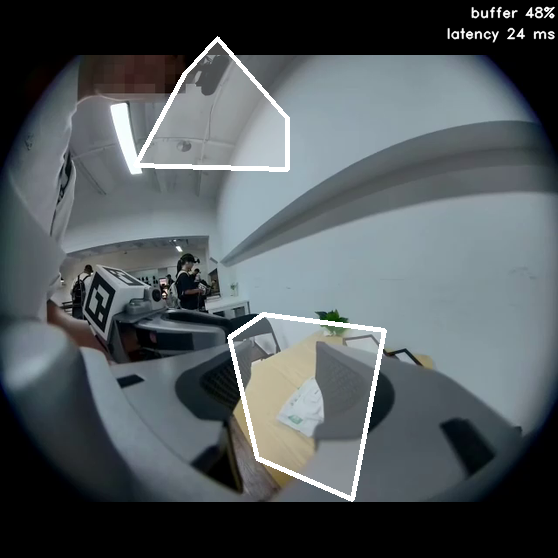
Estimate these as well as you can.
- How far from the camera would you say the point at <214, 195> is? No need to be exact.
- Its depth is about 2876mm.
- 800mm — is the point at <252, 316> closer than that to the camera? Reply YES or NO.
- NO.
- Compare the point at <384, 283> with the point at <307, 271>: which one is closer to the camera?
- Looks like the point at <384, 283>.
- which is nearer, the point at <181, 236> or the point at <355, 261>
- I'd say the point at <355, 261>.
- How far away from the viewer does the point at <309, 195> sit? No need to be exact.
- Looks like 596mm.
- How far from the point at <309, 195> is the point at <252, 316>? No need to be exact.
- About 998mm.
